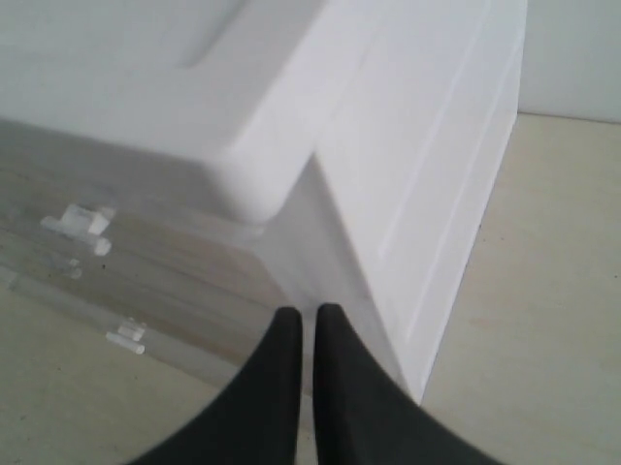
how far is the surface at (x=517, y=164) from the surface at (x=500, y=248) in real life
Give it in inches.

~2.8 inches

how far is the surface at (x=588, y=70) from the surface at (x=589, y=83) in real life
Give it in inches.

~0.4 inches

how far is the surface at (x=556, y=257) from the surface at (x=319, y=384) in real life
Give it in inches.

~9.9 inches

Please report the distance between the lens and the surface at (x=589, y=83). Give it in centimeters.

About 32.0 centimeters from the camera.

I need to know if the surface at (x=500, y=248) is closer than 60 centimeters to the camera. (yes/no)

Yes

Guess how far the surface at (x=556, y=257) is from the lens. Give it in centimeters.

That's 29.6 centimeters.

